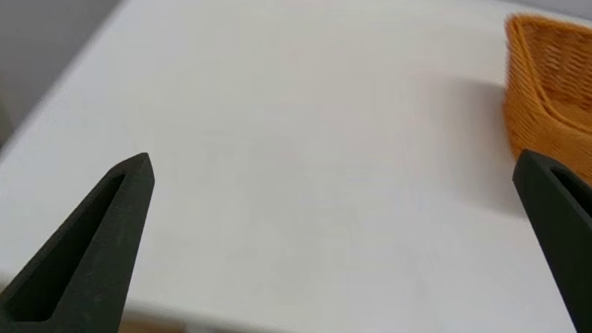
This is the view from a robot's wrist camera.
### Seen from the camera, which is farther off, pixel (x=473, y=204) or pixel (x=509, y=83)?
Pixel (x=509, y=83)

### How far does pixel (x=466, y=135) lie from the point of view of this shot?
Roughly 500 mm

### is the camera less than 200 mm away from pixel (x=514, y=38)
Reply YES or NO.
NO

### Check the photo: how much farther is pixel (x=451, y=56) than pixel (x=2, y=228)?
Roughly 271 mm

